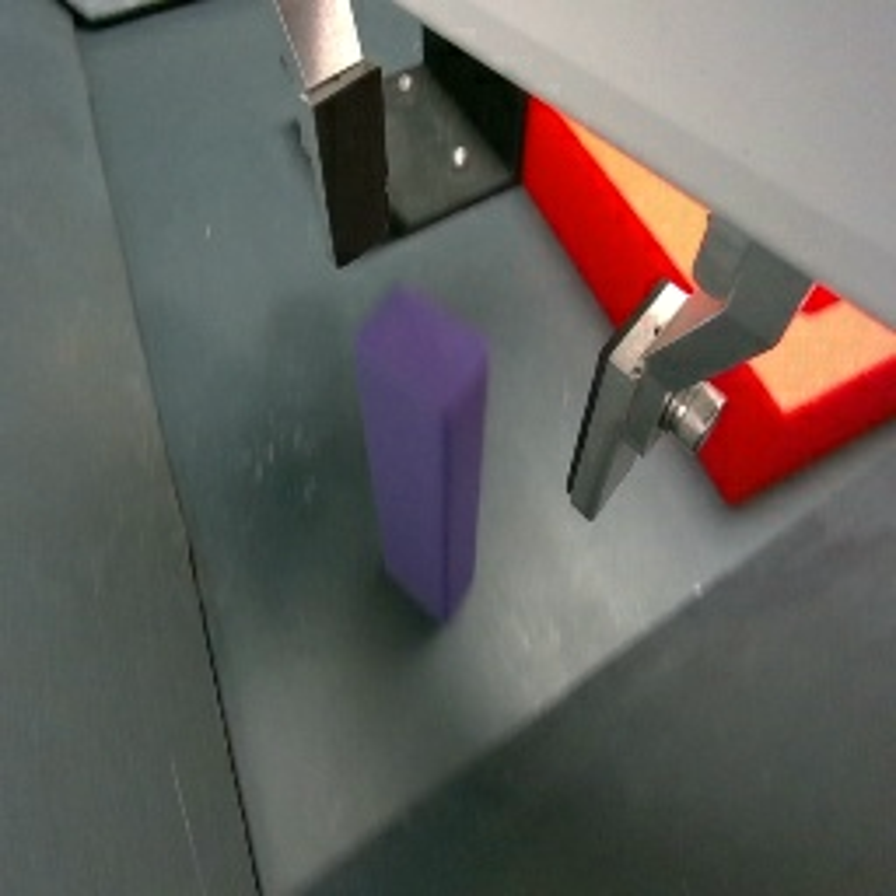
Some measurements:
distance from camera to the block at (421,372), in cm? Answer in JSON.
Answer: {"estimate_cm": 14}
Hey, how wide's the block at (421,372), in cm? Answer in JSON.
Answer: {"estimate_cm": 3}
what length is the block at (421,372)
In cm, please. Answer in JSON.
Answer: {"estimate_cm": 10}
